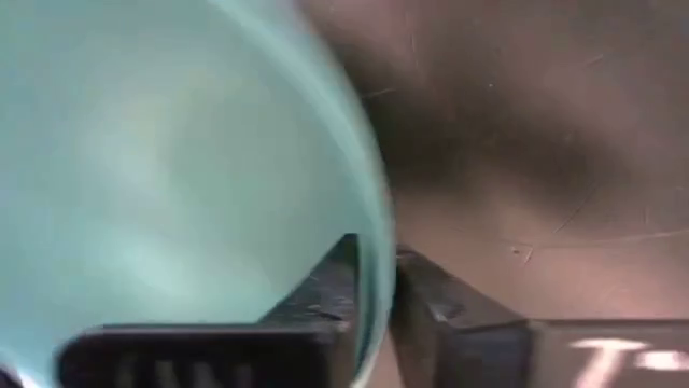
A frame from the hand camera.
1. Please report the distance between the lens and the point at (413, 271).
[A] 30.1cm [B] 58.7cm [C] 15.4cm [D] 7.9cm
D
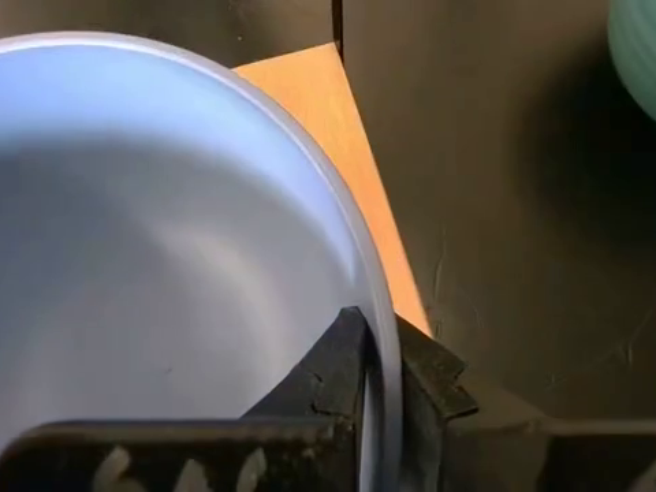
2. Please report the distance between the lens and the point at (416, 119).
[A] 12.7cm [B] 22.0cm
B
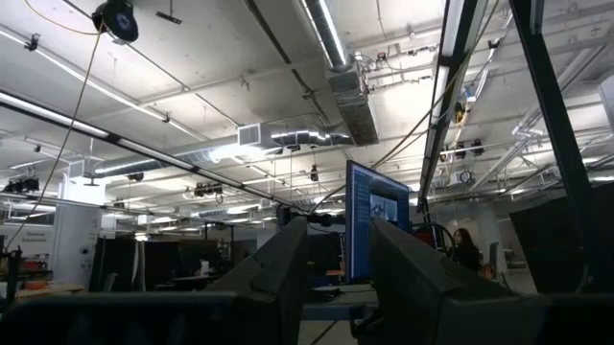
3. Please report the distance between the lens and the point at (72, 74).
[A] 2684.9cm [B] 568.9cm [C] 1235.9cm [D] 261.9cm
D
